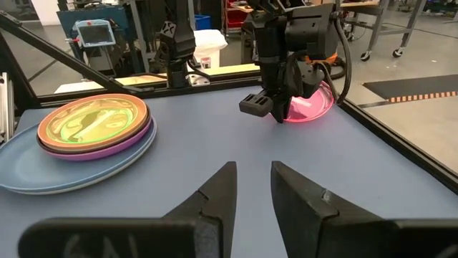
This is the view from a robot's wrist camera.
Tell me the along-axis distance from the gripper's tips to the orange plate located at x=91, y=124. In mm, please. Close to 306 millimetres.
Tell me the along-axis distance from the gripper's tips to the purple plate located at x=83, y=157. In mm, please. Close to 229 millimetres.
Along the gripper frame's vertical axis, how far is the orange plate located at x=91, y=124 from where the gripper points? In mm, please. It's 84 millimetres down.
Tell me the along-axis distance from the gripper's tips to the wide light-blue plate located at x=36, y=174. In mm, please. Close to 214 millimetres.
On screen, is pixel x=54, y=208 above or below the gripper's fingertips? Pixel x=54, y=208 appears below the gripper's fingertips in the 2D image.
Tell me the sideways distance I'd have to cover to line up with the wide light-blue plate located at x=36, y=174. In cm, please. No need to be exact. Maybe 32 centimetres to the left.
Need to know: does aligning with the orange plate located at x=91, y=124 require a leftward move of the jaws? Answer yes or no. Yes.
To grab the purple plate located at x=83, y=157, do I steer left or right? The purple plate located at x=83, y=157? left.
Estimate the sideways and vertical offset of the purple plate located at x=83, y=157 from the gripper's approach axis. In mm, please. Shift 245 millimetres to the left and 113 millimetres down.
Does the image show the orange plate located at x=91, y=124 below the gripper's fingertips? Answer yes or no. No.
